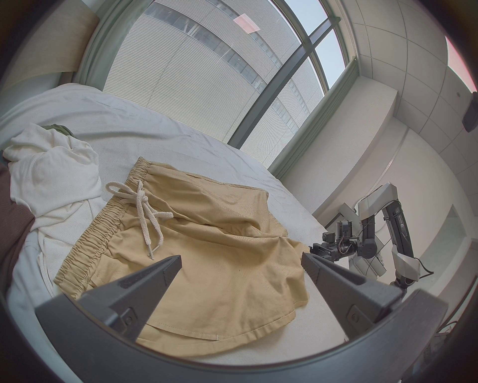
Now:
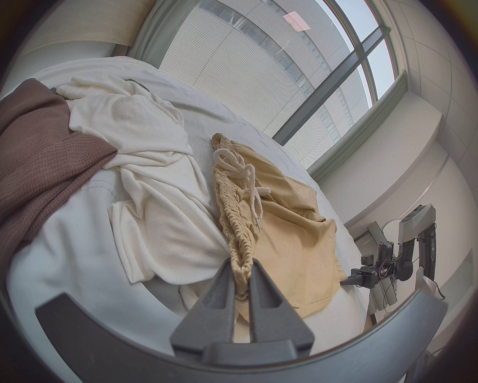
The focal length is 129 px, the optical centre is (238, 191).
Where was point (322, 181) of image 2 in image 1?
[286, 175]
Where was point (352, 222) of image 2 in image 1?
[320, 209]
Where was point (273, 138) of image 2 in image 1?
[229, 141]
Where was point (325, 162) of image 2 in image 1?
[285, 157]
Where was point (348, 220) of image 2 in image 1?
[316, 209]
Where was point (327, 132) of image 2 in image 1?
[283, 128]
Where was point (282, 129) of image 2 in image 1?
[238, 130]
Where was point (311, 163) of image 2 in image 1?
[273, 160]
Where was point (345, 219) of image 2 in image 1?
[313, 208]
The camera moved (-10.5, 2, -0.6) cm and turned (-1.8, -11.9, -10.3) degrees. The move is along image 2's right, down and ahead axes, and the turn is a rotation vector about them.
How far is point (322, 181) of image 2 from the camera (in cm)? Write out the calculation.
Match in image 1: (286, 175)
Lens distortion: too large to triangulate
Depth ≈ 187.1 cm
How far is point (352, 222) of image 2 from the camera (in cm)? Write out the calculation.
Match in image 1: (320, 209)
Lens distortion: too large to triangulate
Depth ≈ 150.7 cm
